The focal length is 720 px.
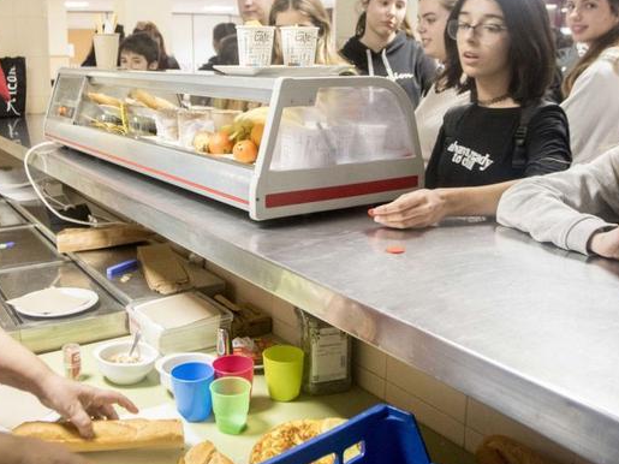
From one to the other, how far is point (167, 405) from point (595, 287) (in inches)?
40.2

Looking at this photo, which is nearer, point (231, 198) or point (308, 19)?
point (231, 198)

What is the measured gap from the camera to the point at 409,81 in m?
3.13

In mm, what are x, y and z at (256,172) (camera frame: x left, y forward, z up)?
(103, 1370, 113)

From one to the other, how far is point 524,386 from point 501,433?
773mm

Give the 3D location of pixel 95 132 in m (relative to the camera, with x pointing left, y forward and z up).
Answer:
(0.67, 2.22, 0.31)

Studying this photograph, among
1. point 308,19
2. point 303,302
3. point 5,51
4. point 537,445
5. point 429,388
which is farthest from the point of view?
point 5,51

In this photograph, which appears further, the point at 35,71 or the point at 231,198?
the point at 35,71

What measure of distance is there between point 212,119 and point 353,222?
55 centimetres

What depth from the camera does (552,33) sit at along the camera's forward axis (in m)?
2.02

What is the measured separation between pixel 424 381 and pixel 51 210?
6.11ft

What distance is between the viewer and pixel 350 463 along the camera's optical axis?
1.16 m

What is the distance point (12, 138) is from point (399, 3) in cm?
182

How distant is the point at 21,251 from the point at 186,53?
1794 centimetres

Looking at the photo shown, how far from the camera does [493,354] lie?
796mm

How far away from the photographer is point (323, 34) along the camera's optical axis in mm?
2744

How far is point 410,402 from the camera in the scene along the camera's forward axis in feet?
5.61

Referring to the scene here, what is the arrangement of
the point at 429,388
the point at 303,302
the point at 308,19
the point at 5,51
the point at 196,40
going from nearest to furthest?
the point at 303,302, the point at 429,388, the point at 308,19, the point at 5,51, the point at 196,40

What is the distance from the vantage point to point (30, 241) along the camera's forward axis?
2787 mm

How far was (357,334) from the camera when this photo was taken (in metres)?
0.98

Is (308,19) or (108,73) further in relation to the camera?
(308,19)

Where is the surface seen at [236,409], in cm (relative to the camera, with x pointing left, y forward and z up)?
(16, 158, -39)

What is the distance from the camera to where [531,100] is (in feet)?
6.38
